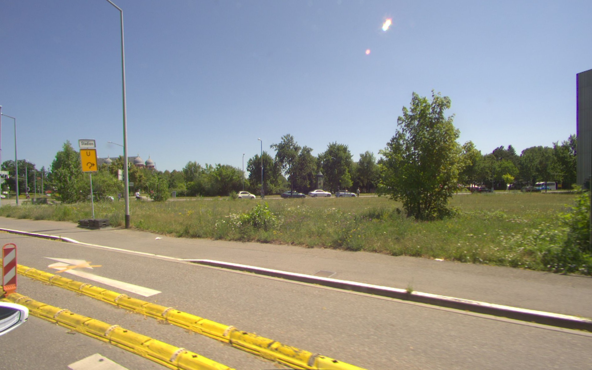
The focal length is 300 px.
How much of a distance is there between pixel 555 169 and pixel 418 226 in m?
79.4

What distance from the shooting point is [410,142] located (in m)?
13.1

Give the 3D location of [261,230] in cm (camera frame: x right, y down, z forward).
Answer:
(-105, 114, 899)

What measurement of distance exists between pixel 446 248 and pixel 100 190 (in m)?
35.6

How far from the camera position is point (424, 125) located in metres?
13.3

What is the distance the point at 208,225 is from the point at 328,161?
68888mm

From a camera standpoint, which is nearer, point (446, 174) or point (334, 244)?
point (334, 244)

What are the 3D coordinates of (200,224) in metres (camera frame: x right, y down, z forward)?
(-3.47, 1.16, 10.97)

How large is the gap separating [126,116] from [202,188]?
229 feet

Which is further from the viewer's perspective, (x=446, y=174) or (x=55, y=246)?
(x=446, y=174)

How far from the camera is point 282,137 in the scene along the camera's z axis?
52.1 meters

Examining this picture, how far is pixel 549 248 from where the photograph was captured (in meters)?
5.78

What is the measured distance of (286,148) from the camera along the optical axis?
166 ft

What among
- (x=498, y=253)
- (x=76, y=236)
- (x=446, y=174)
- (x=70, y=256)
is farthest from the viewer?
(x=446, y=174)

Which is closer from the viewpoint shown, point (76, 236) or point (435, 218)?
point (76, 236)

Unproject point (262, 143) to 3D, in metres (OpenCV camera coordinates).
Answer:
(-5.65, -7.55, 50.50)

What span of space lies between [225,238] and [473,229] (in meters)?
7.56

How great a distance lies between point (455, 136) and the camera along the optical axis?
12.7 m

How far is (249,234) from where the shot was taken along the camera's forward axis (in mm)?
8894

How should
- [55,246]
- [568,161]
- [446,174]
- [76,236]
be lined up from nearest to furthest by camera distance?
[55,246]
[76,236]
[446,174]
[568,161]

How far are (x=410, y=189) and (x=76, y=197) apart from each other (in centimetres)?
3182

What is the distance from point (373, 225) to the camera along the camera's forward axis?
33.6ft

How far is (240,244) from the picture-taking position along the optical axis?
338 inches
